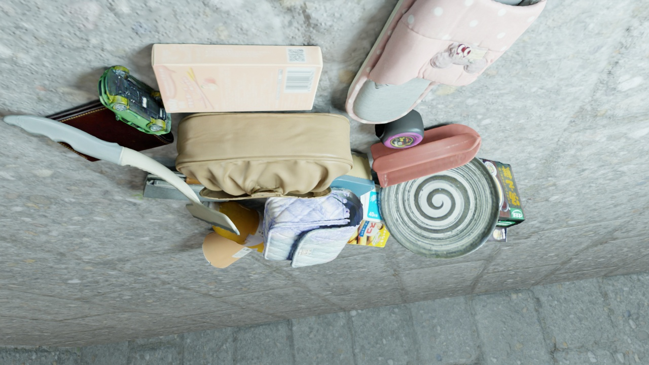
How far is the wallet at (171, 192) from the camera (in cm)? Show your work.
Opposite edges: (143, 194), (224, 200)
Real size ≈ 12.0 cm
Apparent size = √((224 − 143)² + (200 − 194)²) = 81 px
Focal length ≈ 470 px
Depth = focal length × real size / apparent size = 470 × 12.0 / 81 = 69.6 cm
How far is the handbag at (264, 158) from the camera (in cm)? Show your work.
Opposite edges: (176, 156), (352, 156)
Real size ≈ 21.2 cm
Apparent size = 352 − 176 = 176 px
Depth = focal length × real size / apparent size = 470 × 21.2 / 176 = 56.6 cm
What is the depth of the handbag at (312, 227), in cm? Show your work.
Opposite edges: (263, 218), (362, 218)
Real size ≈ 15.0 cm
Apparent size = 362 − 263 = 99 px
Depth = focal length × real size / apparent size = 470 × 15.0 / 99 = 71.2 cm
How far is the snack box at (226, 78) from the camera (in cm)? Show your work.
Opposite edges: (155, 74), (321, 74)
Real size ≈ 16.7 cm
Apparent size = 321 − 155 = 166 px
Depth = focal length × real size / apparent size = 470 × 16.7 / 166 = 47.3 cm
